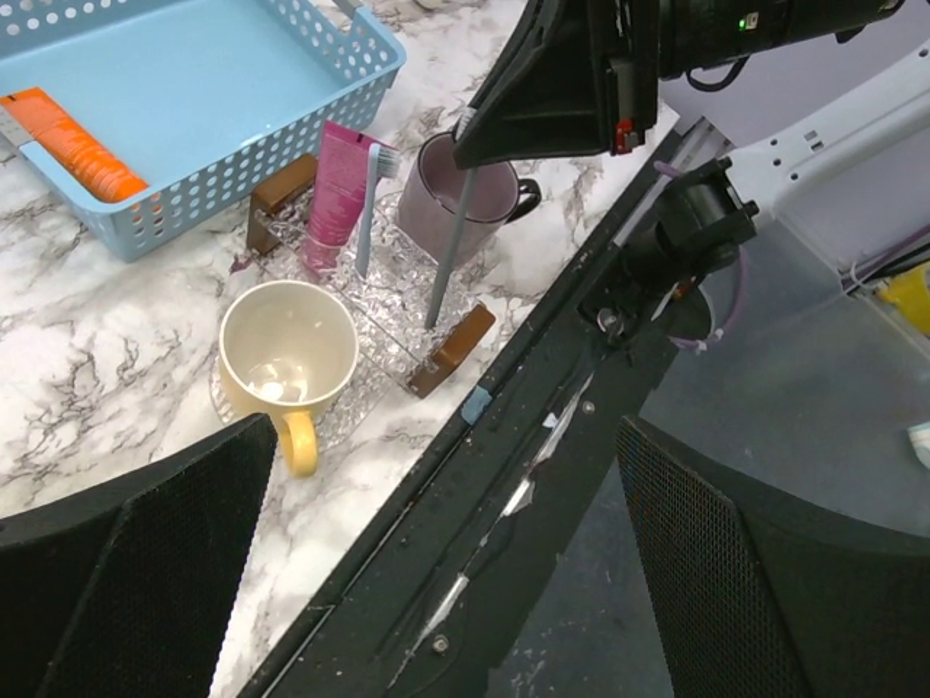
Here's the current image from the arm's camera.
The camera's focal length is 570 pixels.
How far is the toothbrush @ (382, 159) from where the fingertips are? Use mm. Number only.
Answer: 205
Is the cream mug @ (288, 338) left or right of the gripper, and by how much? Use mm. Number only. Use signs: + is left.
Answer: +121
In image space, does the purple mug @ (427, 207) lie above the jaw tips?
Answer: yes
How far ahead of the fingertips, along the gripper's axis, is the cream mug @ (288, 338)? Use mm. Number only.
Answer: 186
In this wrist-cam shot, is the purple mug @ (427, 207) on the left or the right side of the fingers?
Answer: left
